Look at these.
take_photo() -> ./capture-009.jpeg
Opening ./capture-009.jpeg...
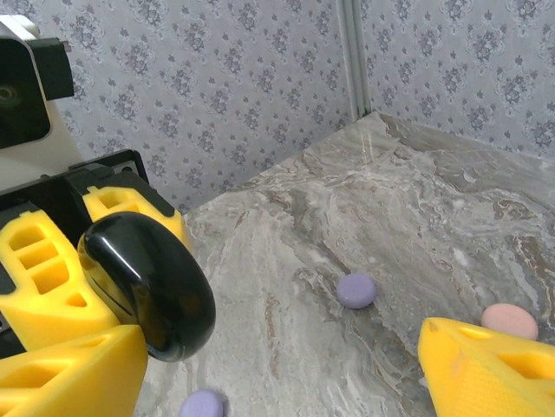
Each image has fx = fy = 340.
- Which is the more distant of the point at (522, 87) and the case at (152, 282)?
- the point at (522, 87)
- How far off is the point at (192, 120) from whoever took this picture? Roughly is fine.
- 697 mm
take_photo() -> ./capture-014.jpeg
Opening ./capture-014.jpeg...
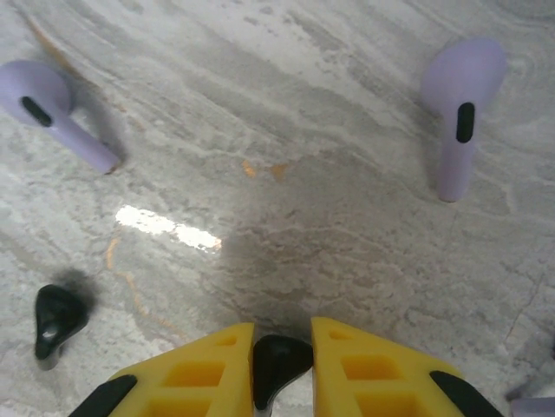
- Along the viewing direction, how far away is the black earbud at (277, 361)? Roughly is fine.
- 87 mm
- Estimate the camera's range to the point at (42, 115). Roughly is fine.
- 76 mm
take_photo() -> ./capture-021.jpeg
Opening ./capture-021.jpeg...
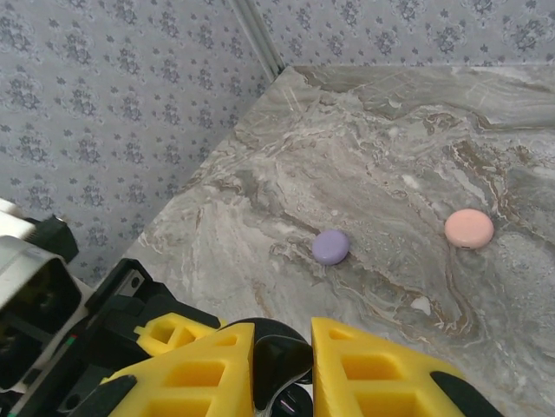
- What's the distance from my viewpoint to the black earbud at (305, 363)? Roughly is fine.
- 89 mm
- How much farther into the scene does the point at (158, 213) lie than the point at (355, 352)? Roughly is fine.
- 693 mm
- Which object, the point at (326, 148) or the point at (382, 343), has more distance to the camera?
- the point at (326, 148)
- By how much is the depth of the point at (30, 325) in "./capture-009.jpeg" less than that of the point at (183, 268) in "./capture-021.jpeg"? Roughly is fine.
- 474 mm
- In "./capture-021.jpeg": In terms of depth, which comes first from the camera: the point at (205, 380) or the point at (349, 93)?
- the point at (205, 380)
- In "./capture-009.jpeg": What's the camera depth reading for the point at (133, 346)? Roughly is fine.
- 87 mm
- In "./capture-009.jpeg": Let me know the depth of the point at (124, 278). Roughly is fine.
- 82 mm
